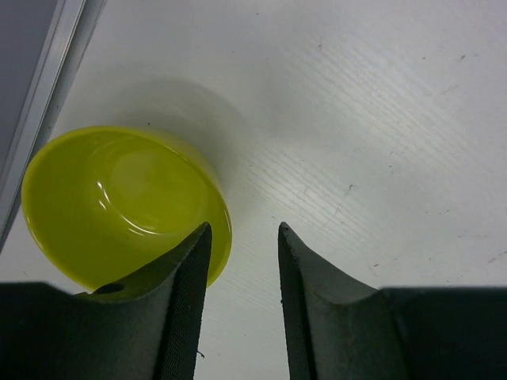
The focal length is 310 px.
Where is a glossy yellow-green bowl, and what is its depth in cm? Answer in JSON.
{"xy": [113, 195], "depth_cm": 20.5}
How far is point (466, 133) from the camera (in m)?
0.18
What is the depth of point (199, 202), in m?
0.21
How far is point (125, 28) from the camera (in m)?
0.17
